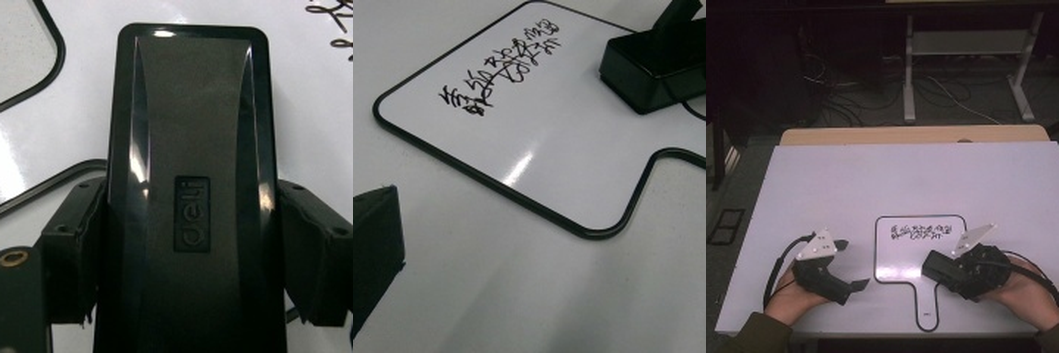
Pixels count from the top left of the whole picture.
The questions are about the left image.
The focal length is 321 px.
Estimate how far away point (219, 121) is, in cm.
8.1
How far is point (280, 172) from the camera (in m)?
0.121
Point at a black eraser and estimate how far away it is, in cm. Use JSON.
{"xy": [188, 191], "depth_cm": 7.7}
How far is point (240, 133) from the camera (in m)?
0.080
